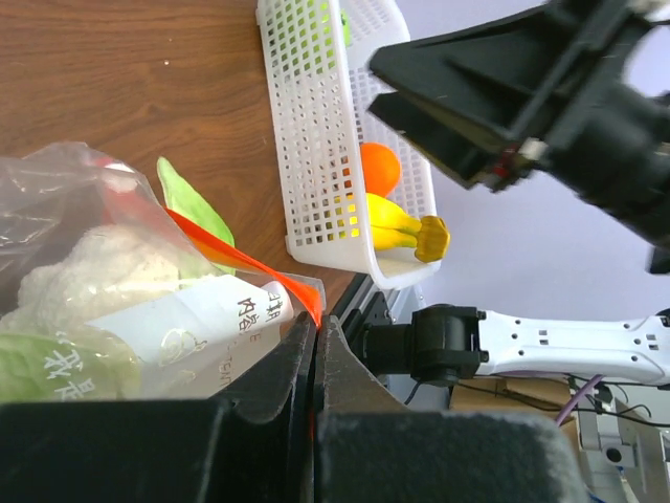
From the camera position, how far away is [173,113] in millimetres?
301

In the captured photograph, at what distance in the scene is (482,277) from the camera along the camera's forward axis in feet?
2.45

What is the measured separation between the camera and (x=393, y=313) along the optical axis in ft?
2.10

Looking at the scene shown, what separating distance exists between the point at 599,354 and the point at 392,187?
298 mm

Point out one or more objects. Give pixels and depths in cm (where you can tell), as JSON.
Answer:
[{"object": "zipper", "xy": [236, 257]}, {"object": "orange", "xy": [379, 168], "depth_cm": 50.5}]

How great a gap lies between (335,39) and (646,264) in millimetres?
599

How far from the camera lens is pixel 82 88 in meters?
0.24

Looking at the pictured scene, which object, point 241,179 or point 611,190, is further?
point 241,179

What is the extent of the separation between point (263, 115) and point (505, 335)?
343 mm

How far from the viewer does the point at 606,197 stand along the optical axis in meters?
0.21

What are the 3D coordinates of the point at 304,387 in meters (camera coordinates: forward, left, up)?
(0.084, 0.008, -0.027)

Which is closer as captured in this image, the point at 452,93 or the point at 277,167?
the point at 452,93

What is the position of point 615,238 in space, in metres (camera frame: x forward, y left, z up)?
(0.636, -0.430, 0.026)

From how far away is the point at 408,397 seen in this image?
0.66m

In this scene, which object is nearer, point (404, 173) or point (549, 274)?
point (404, 173)

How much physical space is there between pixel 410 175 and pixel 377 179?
0.08 meters

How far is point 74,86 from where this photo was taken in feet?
0.77

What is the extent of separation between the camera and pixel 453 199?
70.4 cm
